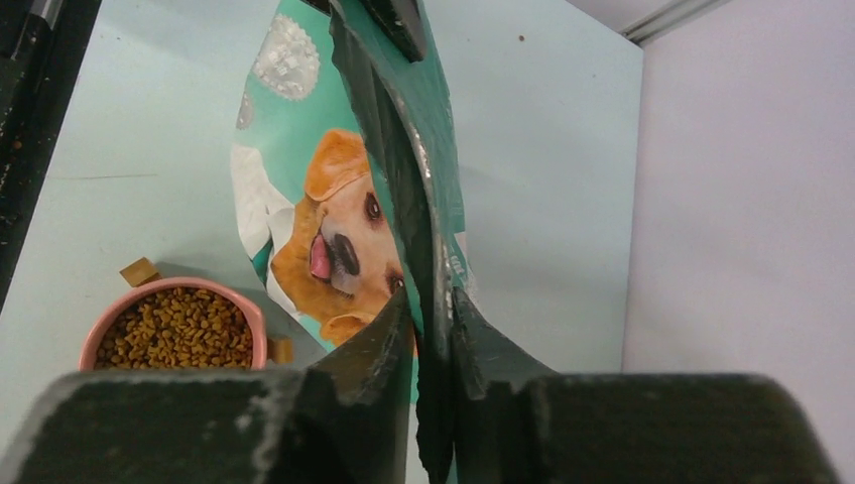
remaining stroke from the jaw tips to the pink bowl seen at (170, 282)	11 cm
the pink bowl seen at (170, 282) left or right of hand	left
